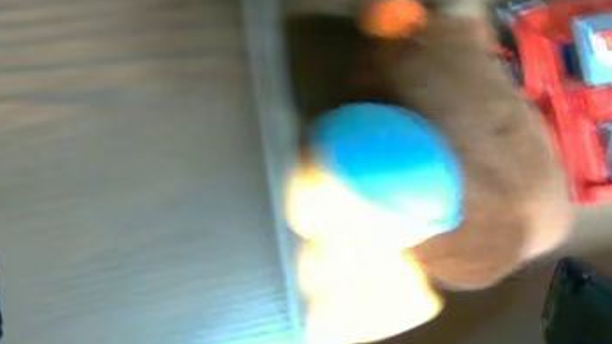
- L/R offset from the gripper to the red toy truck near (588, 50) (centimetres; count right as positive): +12.5
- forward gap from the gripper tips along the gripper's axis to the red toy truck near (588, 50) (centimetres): 13.1
